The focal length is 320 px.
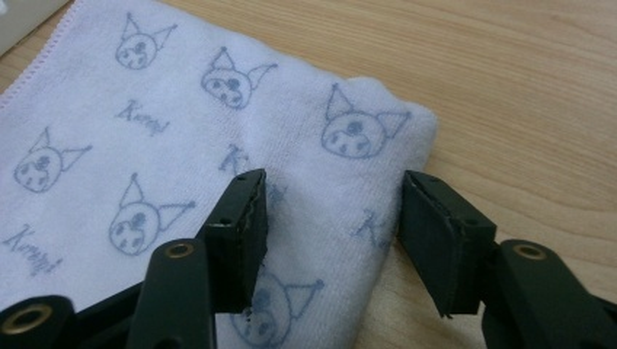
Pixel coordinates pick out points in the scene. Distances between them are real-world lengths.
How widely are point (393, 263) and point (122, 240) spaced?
90 millimetres

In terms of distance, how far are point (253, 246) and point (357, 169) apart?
0.034 m

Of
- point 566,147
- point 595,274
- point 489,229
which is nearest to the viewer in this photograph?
point 489,229

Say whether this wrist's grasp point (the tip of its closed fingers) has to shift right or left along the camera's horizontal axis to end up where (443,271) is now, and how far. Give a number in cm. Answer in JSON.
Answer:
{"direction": "right", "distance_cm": 2.2}

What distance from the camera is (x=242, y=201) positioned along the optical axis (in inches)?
2.86

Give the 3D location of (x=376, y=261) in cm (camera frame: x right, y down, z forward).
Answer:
(1.8, 2.3, 8.3)

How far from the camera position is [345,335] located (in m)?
0.076

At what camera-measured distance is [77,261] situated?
0.100 m

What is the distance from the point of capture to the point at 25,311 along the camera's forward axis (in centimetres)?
5.1

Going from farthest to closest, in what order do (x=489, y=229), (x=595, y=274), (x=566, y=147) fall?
(x=566, y=147) → (x=595, y=274) → (x=489, y=229)

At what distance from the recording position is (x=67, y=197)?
0.112 meters

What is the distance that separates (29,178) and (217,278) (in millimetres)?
103

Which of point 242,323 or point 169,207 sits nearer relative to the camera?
point 242,323

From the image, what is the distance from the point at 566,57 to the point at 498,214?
0.086 metres

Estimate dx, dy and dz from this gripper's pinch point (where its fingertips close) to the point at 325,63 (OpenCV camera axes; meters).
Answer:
(0.000, -0.062, 0.045)

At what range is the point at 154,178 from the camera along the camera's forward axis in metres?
0.109

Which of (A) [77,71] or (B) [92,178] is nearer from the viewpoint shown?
(B) [92,178]

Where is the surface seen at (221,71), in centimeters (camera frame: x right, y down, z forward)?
(-3.3, -3.9, 12.0)

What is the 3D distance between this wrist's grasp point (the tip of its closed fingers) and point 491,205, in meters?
0.057

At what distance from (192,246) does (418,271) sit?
0.057 meters

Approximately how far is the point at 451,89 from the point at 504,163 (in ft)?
0.132

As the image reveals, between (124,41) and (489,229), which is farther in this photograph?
(124,41)

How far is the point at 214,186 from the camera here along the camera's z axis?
0.092 metres

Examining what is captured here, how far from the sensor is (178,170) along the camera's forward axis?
0.108 m

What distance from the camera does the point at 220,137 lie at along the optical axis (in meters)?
0.110

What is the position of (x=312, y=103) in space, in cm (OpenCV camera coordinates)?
(0.1, -2.1, 9.5)

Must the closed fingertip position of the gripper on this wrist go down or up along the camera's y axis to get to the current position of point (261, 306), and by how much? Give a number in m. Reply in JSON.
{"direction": "down", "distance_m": 0.025}
